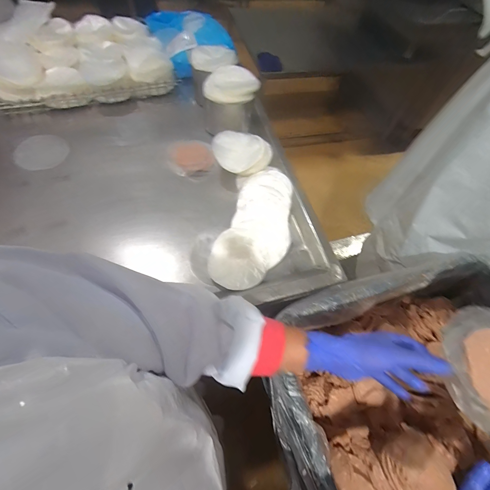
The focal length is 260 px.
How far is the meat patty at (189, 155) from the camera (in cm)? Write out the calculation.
Edges: (169, 157), (214, 157)
True size ≈ 12.2 cm
Size in pixels = 214 − 169 = 45 px
Depth = focal length × true size / size in pixels = 260 × 12.2 / 45 = 70.5 cm
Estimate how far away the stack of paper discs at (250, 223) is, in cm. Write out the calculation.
Edges: (282, 172), (227, 289)
True size ≈ 29.4 cm
Size in pixels = √((282 − 227)² + (289 − 172)²) = 129 px
Depth = focal length × true size / size in pixels = 260 × 29.4 / 129 = 59.3 cm
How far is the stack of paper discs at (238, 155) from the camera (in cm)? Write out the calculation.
Edges: (213, 153), (272, 153)
True size ≈ 15.6 cm
Size in pixels = 272 − 213 = 59 px
Depth = focal length × true size / size in pixels = 260 × 15.6 / 59 = 68.7 cm
